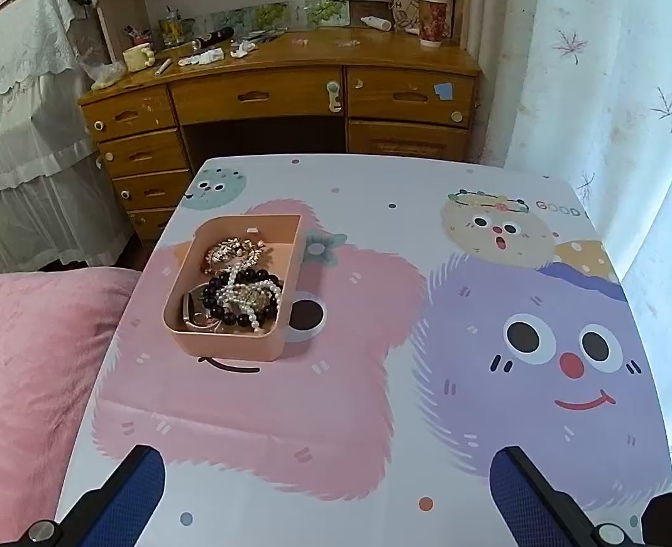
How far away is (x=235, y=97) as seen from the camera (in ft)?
3.205

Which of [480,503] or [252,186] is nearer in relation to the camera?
[480,503]

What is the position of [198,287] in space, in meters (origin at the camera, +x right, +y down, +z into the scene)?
(-0.159, 0.013, 0.429)

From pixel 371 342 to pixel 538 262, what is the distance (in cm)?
26.3

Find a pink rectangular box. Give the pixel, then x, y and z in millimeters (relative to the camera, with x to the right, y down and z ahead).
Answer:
(225,348), at (-111, 73, 371)

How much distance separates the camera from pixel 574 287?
44.1cm

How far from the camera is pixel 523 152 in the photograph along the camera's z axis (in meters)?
0.658

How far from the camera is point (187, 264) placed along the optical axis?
429 mm

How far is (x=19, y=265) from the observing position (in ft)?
4.375

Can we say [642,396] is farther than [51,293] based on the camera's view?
No

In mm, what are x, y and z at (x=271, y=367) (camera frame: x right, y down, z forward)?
(-65, 94, 376)

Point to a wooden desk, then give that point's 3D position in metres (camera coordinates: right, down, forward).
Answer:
(281,96), at (-0.140, -0.485, 0.969)

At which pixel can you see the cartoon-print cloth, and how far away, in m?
(451,518), 0.270 m

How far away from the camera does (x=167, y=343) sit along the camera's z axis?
402 mm

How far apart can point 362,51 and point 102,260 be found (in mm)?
1186

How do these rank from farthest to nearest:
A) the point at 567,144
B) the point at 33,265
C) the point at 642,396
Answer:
the point at 33,265 > the point at 567,144 > the point at 642,396

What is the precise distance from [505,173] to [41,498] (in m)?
0.939

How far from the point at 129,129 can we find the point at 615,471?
137.5 centimetres

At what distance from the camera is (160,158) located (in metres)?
1.129

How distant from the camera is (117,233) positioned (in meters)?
1.376
